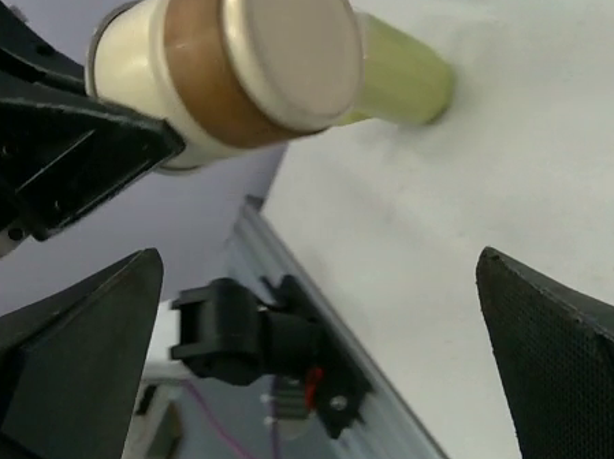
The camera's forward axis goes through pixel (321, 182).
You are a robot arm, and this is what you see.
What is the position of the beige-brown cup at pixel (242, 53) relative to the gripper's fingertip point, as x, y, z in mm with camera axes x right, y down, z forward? (-23, -58, 19)
